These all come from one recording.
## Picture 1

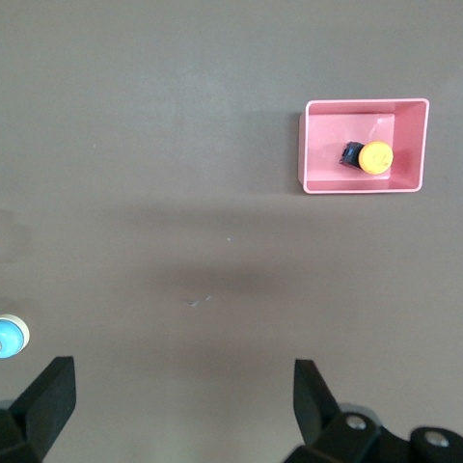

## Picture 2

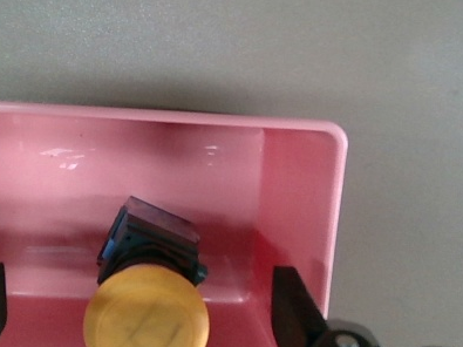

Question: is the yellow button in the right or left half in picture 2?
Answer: left

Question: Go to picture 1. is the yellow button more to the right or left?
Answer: right

